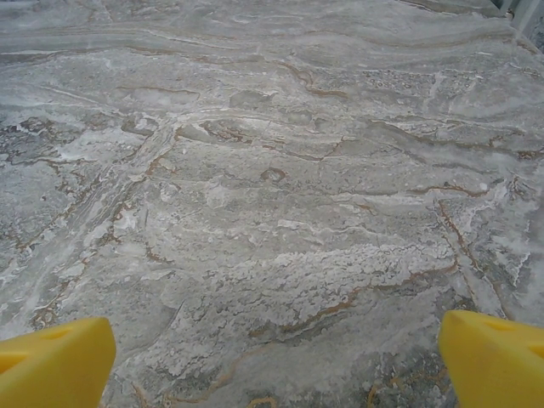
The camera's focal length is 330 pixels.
Q: When you look at this photo, can you tell me which of the two, the surface at [70, 278] or the surface at [150, 34], is positioned farther away from the camera that took it?
A: the surface at [150, 34]
Q: What's the as-the-crow-flies distance from the surface at [390, 171] to the surface at [70, 278]?
A: 18.6 centimetres
Q: Checking: how far is the surface at [150, 34] from the surface at [323, 223]?
A: 25.8 centimetres
Q: For this image, determine the depth of the surface at [59, 231].
A: 18.0 centimetres
Q: How far is the surface at [467, 156] located from the surface at [59, 231]?
A: 24.6 centimetres
